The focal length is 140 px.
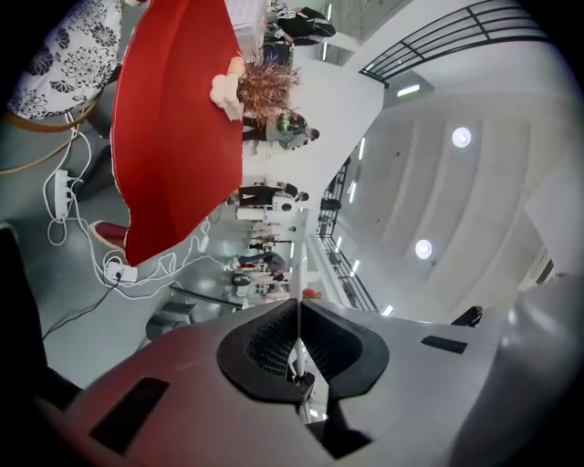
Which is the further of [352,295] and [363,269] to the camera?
[363,269]

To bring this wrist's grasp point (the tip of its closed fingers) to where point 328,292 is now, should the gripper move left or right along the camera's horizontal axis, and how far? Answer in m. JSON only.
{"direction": "right", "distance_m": 0.832}

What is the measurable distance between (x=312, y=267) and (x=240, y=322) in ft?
14.678

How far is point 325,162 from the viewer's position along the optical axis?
10.559 feet

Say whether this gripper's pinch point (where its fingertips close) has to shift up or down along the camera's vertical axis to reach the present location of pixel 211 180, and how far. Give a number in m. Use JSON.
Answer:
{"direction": "up", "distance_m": 0.220}

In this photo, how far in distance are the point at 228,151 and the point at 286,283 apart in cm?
360.9

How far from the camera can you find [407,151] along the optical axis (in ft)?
12.548

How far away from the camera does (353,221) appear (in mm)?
6465

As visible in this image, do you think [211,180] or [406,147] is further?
[406,147]

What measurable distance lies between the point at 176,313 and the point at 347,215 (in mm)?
7008

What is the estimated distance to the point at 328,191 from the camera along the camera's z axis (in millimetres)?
5484

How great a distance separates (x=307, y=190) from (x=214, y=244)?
2.589 meters

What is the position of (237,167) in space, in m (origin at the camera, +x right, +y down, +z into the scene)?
(-0.318, -0.359, 0.686)

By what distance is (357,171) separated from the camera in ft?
18.333

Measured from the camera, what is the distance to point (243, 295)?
290.8cm

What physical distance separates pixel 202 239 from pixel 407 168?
20.730 feet

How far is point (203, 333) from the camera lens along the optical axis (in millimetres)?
55

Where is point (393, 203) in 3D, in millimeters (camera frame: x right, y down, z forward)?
(3829, -1117, 4676)

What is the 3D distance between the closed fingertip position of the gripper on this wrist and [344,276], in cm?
484.9

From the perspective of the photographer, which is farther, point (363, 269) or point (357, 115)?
point (363, 269)

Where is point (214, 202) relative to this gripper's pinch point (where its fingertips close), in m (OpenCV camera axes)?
(-0.285, -0.158, 0.319)

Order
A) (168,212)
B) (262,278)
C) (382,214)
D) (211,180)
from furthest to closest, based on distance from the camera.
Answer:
(382,214) > (262,278) > (211,180) > (168,212)

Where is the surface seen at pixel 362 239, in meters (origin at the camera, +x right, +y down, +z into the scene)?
(3.092, 0.325, 5.990)

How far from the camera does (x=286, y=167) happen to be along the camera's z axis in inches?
122.53

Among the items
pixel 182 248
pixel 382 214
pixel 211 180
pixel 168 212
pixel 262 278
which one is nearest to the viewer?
pixel 168 212

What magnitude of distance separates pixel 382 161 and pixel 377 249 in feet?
12.097

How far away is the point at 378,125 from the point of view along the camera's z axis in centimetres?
422.6
